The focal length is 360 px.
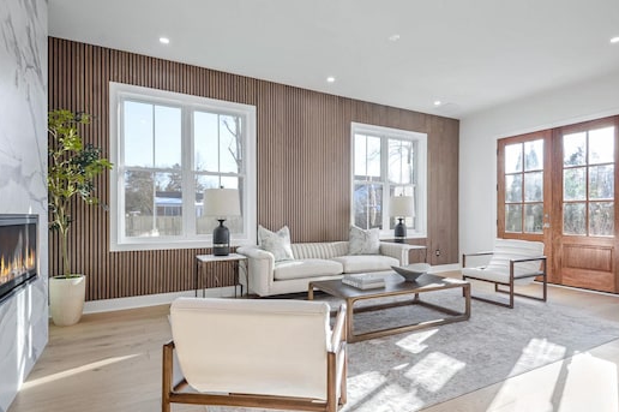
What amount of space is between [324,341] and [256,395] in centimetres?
40

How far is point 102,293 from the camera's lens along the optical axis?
397 cm

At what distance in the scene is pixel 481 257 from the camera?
20.2 ft

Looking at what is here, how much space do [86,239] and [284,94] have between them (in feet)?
10.1

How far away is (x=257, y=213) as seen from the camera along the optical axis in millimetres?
4877

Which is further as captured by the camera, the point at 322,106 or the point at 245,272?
the point at 322,106

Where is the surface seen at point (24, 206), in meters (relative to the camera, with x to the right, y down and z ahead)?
(-1.93, 0.00, 2.49)

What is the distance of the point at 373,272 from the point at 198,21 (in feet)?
11.4

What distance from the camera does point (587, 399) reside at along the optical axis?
195 centimetres

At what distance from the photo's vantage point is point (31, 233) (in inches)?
106

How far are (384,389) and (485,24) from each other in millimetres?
3395

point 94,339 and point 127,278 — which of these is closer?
point 94,339

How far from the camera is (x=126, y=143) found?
4278 mm

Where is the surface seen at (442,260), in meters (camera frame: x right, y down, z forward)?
(2.50, 1.02, 6.59)

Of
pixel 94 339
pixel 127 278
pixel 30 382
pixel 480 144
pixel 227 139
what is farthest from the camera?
pixel 480 144

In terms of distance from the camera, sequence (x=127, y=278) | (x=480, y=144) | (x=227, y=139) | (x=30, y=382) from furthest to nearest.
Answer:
(x=480, y=144)
(x=227, y=139)
(x=127, y=278)
(x=30, y=382)

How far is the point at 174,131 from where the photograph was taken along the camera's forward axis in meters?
4.57

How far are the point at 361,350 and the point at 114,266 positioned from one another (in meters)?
2.93

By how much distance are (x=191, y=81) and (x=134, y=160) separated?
120 centimetres

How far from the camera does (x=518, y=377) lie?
7.34 ft

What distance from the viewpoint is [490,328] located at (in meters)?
3.18

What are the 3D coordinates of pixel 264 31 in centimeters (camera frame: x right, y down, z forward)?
(-45, -175, 367)
